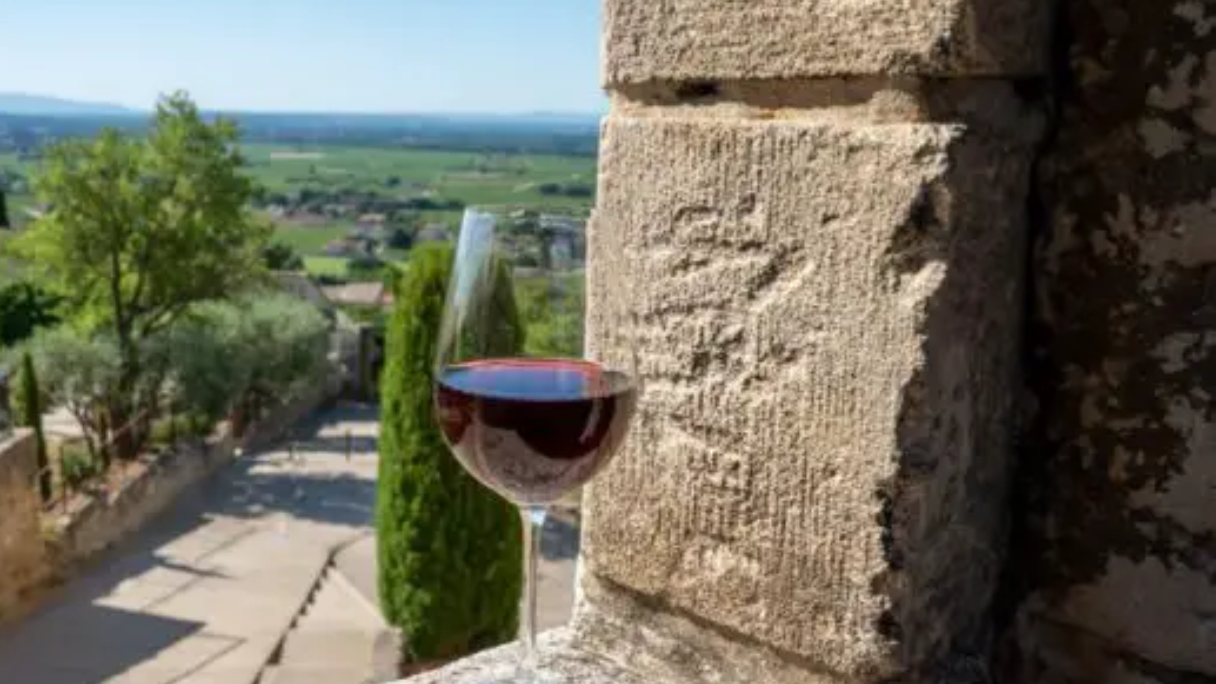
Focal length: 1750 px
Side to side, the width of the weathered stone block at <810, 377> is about 6.5 inches.
